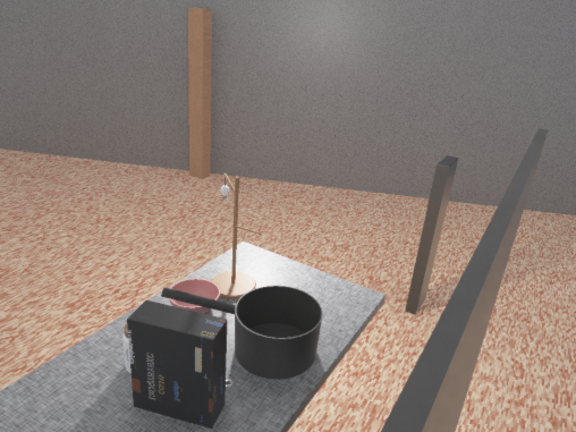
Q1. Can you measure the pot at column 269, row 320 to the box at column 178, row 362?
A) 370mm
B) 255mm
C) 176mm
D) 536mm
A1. A

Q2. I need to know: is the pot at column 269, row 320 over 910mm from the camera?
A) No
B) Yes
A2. B

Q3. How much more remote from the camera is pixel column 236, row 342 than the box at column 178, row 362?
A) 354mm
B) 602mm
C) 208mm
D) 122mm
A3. C

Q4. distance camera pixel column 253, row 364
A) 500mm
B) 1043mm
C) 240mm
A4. B

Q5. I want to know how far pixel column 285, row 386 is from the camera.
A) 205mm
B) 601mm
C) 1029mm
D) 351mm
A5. C

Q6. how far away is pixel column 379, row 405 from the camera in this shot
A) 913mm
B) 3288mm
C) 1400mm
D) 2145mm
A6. D

